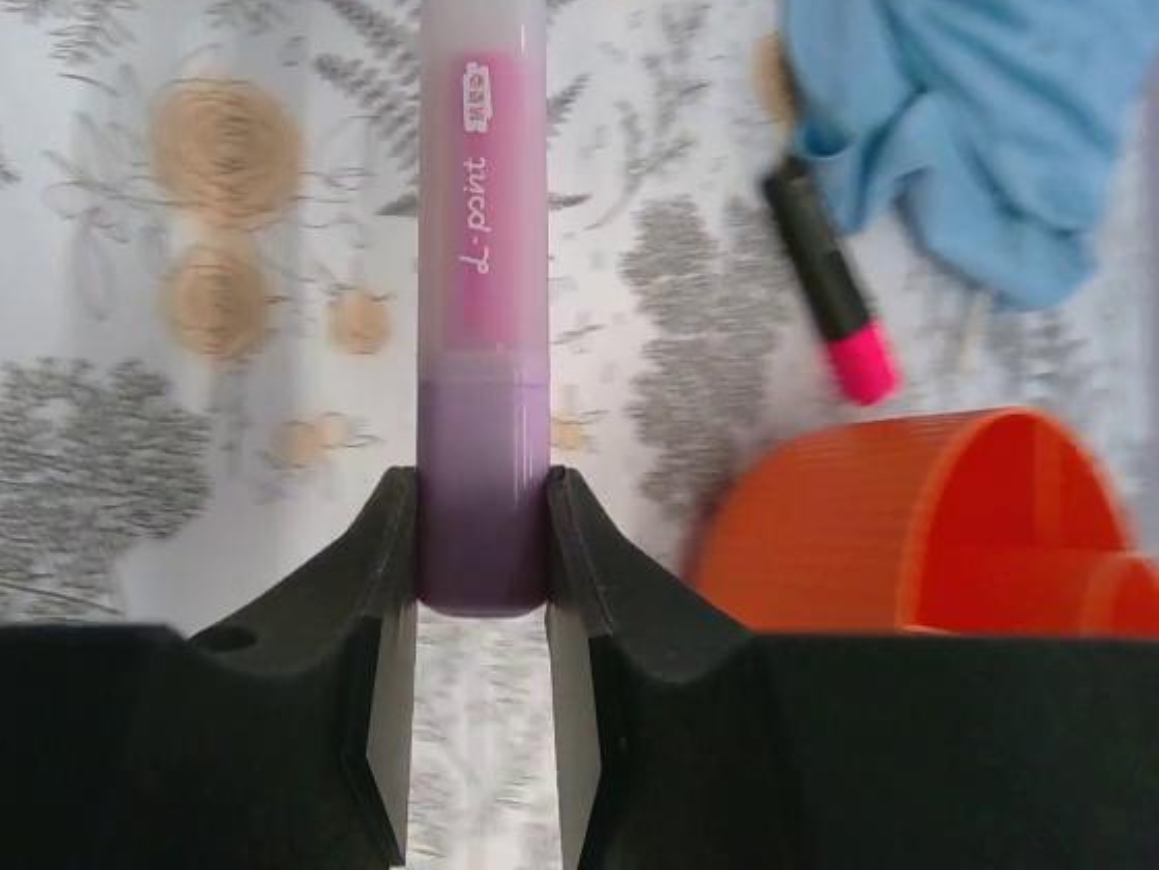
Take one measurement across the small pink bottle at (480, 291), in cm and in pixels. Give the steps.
Real size ≈ 2.2 cm
Edges: (421, 291), (547, 291)
Size in the image = 547 − 421 = 126 px
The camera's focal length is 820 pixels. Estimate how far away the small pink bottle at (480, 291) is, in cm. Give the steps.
Distance = focal length × real size ÷ size in the image = 820 × 2.2 ÷ 126 = 14.3 cm
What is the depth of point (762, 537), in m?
0.262
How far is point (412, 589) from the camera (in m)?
0.116
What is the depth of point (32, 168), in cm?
19.0
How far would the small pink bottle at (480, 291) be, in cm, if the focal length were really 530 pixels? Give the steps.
Distance = focal length × real size ÷ size in the image = 530 × 2.2 ÷ 126 = 9.3 cm
